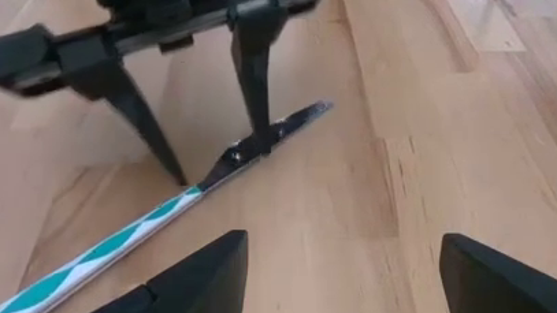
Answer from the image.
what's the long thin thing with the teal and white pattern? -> It's a slim stick-like item with a teal and white wrapper or handle and a dark end, but I can't tell exactly what it is.
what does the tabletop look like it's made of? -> Light wood planks
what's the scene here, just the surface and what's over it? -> A pale wood-grain surface with black gripper parts above it.
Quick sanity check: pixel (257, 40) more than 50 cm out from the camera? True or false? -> false
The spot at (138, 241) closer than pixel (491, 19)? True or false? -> true
